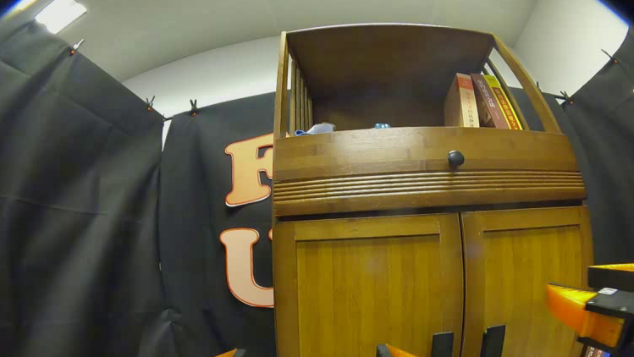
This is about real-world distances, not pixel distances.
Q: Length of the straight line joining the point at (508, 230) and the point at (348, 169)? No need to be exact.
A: It's about 0.28 meters.
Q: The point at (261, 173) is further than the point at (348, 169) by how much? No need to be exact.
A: Just about 0.57 meters.
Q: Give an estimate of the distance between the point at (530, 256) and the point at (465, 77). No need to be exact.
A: It's about 0.56 meters.
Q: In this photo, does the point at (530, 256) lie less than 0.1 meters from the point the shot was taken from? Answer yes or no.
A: no
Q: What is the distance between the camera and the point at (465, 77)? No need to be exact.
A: The camera is 0.63 meters from the point at (465, 77).
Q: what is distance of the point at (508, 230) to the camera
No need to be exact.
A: I'd say 0.35 meters.
